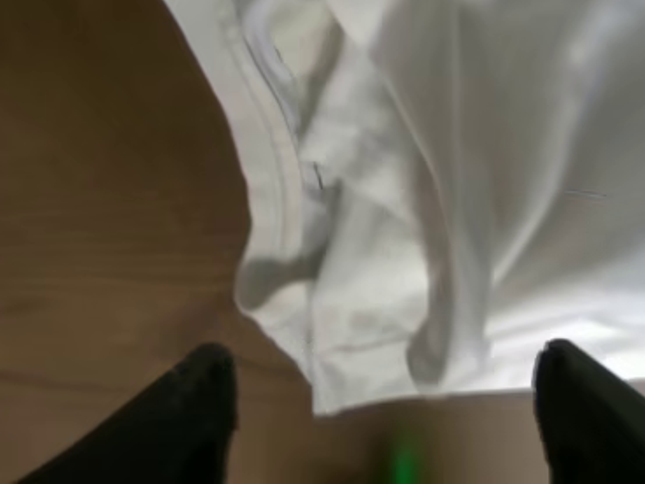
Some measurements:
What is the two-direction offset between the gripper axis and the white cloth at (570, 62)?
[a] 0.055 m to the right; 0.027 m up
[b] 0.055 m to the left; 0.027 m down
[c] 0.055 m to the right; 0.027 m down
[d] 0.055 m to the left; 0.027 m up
a

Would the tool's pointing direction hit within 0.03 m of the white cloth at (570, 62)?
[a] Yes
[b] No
b

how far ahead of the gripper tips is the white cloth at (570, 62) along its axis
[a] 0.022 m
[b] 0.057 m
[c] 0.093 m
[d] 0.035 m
c

